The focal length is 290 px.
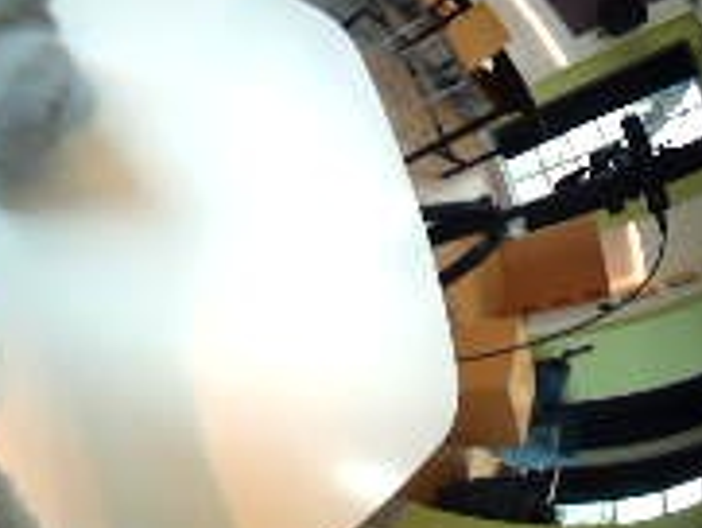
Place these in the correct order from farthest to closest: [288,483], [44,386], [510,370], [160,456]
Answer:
[510,370], [288,483], [160,456], [44,386]

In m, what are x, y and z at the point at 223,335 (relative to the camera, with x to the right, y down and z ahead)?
(-0.087, 0.050, 0.185)

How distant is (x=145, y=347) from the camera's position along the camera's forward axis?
14.2cm

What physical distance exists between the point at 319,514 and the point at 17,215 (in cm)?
33.2

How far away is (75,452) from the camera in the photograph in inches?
3.64

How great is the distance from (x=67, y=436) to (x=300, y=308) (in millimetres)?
196

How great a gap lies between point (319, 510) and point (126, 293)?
0.25 metres

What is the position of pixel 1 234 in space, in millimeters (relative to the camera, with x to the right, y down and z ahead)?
(-193, -22, 88)

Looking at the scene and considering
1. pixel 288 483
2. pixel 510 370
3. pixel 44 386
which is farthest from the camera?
pixel 510 370

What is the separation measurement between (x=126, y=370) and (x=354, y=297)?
0.22m

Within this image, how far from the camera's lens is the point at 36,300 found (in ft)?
0.32

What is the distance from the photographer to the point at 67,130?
127mm

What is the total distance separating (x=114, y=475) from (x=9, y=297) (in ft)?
0.41

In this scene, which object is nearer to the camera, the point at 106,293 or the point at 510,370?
the point at 106,293

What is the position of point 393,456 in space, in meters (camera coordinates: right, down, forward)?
(0.061, 0.219, 0.305)

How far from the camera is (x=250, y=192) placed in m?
0.24

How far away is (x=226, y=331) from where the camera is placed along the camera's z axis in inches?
7.40

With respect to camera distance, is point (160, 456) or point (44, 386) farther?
point (160, 456)

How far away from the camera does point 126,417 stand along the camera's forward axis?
0.12 m

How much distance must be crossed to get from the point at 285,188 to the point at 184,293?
14.3 centimetres

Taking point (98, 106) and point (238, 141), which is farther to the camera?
point (238, 141)

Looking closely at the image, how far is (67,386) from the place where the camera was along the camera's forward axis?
10.1 cm

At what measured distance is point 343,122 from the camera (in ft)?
1.29
